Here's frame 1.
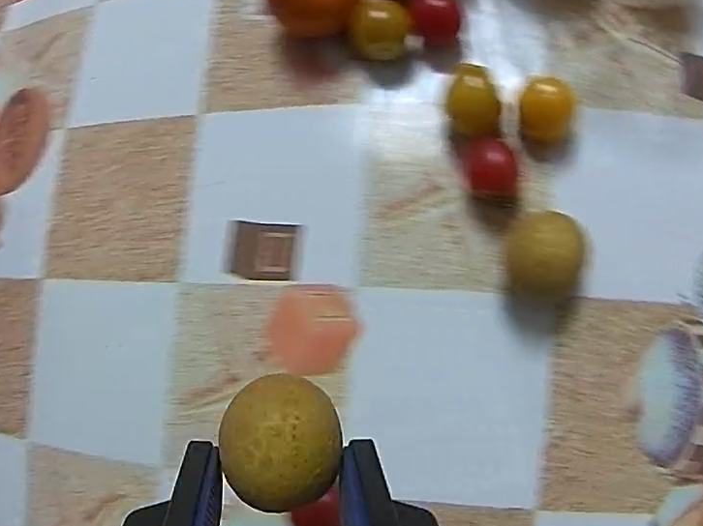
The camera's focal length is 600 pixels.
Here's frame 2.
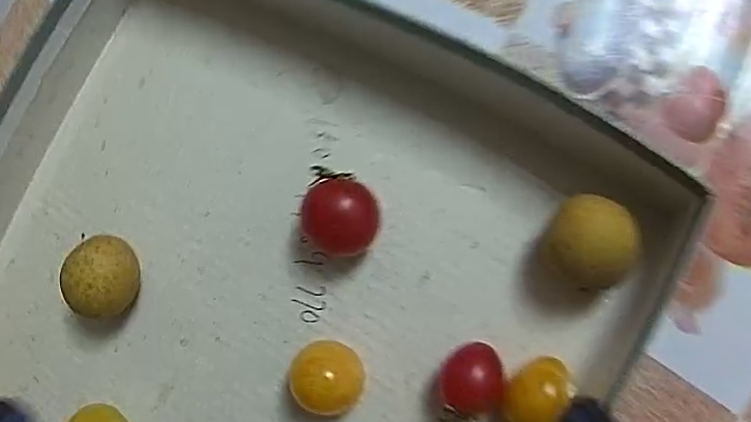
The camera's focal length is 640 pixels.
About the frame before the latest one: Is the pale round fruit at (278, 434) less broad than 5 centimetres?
yes

